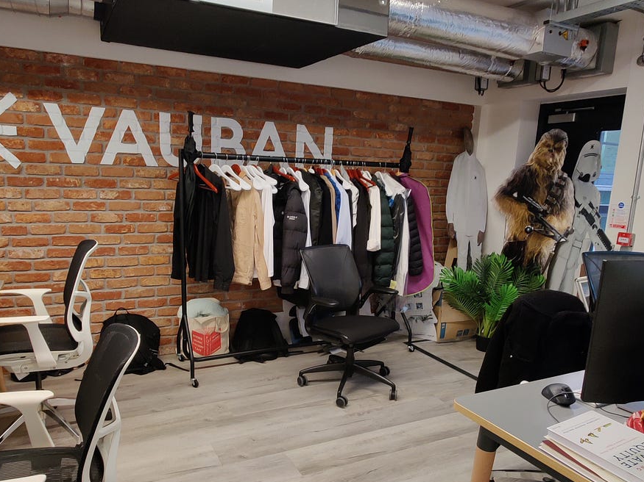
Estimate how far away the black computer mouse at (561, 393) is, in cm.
171.8
